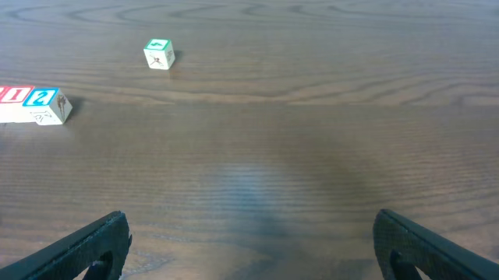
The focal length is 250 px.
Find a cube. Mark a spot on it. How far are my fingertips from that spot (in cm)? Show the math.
Where the fingertips would meet: at (246, 231), depth ≈ 9.5 cm
Cube: at (14, 94), depth ≈ 27.7 cm
Ahead = object depth − fingertip depth = 27.7 − 9.5 = 18.2 cm
Right of the fingertips ≈ -25.7 cm
Down from the fingertips ≈ -8.4 cm
Distance = √(ahead² + right² + down²) = √(18.2² + (-25.7)² + (-8.4)²) = 32.6 cm
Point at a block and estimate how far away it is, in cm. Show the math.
Pixel: (158, 50)
Opposite edges: (145, 54), (174, 54)
Apparent size = 174 − 145 = 29 px
Real size ≈ 3.8 cm
Depth = focal length × real size / apparent size = 250 × 3.8 / 29 = 32.8 cm
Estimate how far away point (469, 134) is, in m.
0.283
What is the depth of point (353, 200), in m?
0.234
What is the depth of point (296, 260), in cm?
20.2
